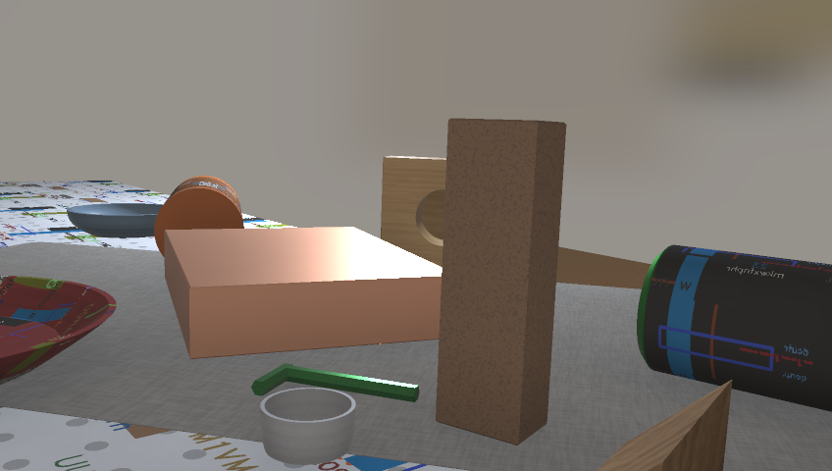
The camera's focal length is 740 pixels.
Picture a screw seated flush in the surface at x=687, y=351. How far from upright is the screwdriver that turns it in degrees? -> 68 degrees.
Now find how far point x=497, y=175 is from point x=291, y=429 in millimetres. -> 119 mm.
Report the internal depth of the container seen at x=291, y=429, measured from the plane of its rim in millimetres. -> 14 mm.
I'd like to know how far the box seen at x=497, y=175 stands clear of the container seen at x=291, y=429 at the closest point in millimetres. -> 38 mm.
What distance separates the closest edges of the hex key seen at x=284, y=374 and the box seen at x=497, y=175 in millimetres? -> 19 mm.
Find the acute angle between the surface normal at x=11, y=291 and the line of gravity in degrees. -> 37 degrees.
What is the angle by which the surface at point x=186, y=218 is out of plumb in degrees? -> 0 degrees.
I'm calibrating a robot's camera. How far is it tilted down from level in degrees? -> 8 degrees.
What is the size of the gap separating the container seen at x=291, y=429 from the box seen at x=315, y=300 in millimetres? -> 99 mm.
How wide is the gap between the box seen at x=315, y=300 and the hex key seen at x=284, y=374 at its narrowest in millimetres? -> 36 mm.
